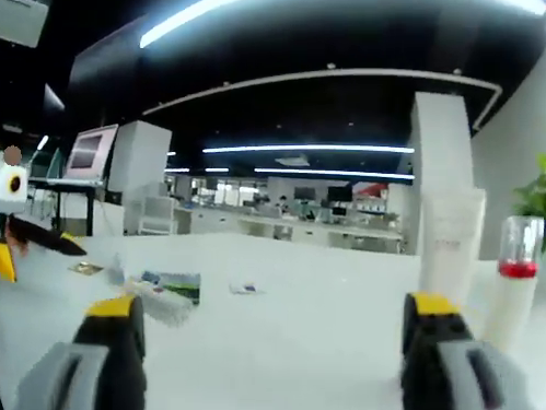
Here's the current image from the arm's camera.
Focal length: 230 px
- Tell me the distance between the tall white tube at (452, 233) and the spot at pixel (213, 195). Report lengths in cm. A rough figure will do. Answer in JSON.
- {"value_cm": 529}
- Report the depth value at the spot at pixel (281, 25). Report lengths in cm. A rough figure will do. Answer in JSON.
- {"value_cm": 188}
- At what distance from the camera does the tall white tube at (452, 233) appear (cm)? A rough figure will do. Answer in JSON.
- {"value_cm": 14}
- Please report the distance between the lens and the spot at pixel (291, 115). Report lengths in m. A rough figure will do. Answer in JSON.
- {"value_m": 3.96}
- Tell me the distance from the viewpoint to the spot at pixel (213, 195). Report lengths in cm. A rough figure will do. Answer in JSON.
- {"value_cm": 520}
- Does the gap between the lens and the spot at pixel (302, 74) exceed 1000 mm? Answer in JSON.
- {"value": true}
